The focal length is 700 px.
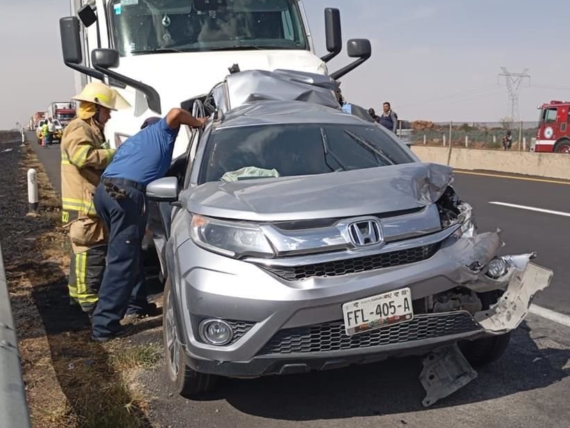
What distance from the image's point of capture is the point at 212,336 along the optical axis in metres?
3.54

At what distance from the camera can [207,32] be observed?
8.01 metres

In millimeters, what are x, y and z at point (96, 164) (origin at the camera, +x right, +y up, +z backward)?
(-1575, 416, -5876)

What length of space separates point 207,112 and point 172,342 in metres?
3.07

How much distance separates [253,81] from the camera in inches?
246

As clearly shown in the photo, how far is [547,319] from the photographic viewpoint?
5.35 meters

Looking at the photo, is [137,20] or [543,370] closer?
[543,370]

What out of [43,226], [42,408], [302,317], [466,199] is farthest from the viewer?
[466,199]

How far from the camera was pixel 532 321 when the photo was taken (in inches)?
209

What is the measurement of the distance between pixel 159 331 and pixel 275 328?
2.33m

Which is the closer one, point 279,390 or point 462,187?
point 279,390

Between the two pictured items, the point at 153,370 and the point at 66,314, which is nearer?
the point at 153,370

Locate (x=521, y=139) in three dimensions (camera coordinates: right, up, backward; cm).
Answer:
(1239, 391, -3679)

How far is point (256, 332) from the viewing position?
3.43 metres

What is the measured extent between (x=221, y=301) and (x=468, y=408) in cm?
150

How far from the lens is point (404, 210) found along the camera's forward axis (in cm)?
370

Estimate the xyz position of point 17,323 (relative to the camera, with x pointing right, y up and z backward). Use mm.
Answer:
(-2174, -889, -5703)

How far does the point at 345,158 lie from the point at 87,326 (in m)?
2.57

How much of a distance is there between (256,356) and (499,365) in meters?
1.78

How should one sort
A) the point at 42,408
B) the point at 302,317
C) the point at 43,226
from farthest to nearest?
1. the point at 43,226
2. the point at 42,408
3. the point at 302,317

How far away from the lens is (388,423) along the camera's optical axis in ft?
12.1

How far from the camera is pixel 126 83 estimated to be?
707cm

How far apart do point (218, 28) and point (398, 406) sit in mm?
5430
